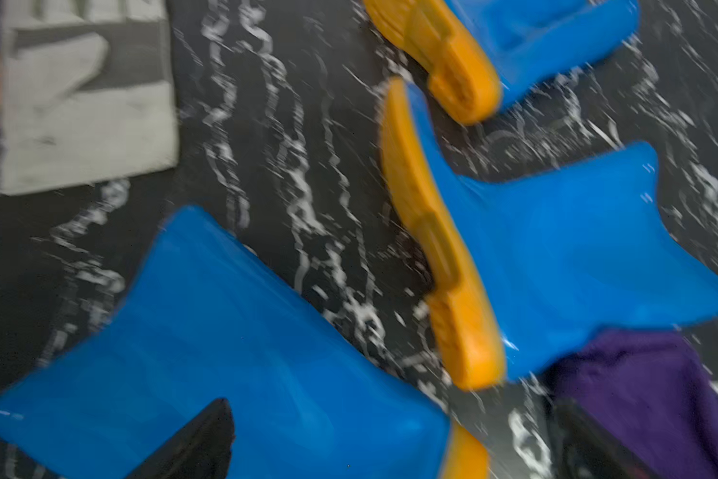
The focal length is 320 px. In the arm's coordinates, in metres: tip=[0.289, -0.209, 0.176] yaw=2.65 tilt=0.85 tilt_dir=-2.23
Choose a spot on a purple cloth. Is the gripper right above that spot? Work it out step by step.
Purple cloth: pixel (636, 378)
Going straight down, the gripper lands at: (357, 388)
Error right in the picture: about 0.238 m
Error up in the picture: about 0.002 m
Picture right, in the arm's axes = (cos(yaw), sin(yaw)) = (cos(2.65), sin(2.65)) = (-0.882, 0.472)
Picture up, in the arm's axes = (-sin(yaw), cos(yaw)) = (-0.472, -0.882)
Move = error right * picture right + error up * picture up = 0.238 * (-0.882, 0.472) + 0.002 * (-0.472, -0.882) = (-0.211, 0.111) m
New position = tip + move = (0.289, -0.209) + (-0.211, 0.111) = (0.078, -0.098) m
Length of the move = sqrt((-0.211)^2 + 0.111^2) = 0.238 m
Lined up (within 0.02 m)? 0.238 >= 0.02, so no
